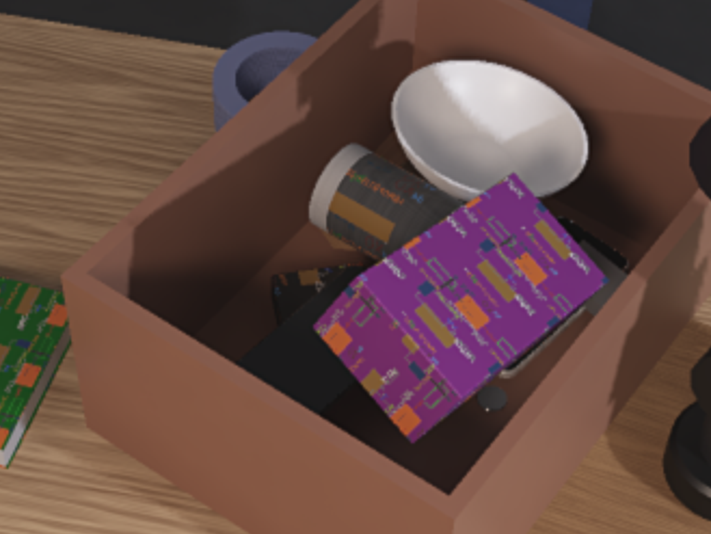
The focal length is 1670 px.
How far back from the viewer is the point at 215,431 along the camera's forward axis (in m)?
1.069

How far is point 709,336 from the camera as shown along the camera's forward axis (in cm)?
126.0

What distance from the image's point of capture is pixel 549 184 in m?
1.192

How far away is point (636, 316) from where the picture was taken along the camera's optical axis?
1.100m

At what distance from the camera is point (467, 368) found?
978 millimetres

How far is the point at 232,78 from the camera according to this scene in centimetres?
135.2

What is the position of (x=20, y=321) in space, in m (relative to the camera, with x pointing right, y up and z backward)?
(-0.244, -0.039, -1.218)

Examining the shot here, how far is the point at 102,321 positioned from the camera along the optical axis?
1065 mm

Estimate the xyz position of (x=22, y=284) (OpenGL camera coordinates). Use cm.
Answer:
(-24.7, -1.3, -124.0)

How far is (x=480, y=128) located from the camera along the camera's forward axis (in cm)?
124.1

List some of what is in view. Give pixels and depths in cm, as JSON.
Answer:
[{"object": "box", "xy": [459, 305], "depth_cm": 100.2}]
